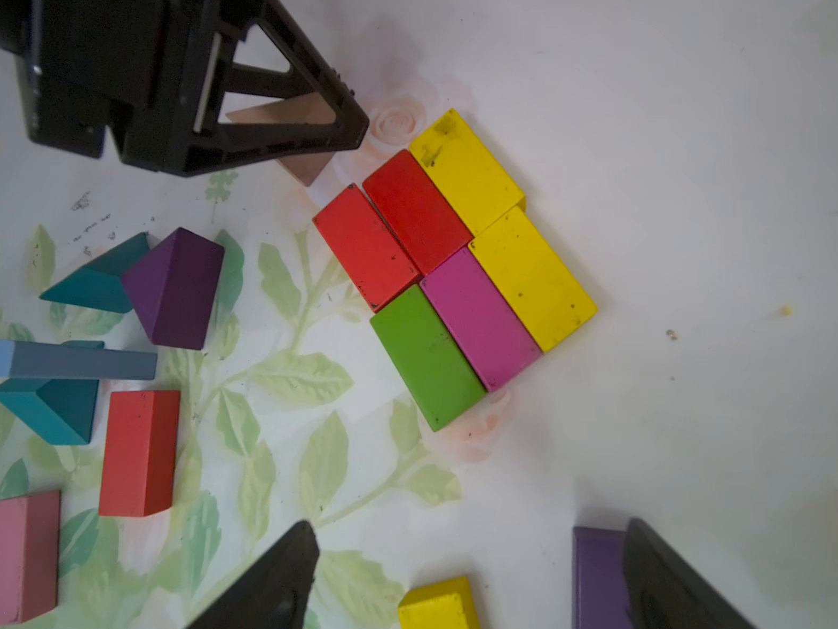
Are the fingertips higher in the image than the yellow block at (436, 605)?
yes
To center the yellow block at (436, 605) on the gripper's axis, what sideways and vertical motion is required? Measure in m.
left by 0.014; down by 0.079
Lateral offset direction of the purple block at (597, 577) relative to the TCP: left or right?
right
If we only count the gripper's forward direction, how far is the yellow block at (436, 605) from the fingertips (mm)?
26
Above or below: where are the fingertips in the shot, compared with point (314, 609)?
above
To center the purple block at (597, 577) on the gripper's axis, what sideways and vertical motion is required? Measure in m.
right by 0.051; down by 0.060
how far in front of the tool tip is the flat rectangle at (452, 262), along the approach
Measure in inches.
4.1
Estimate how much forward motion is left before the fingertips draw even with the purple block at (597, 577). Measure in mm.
26
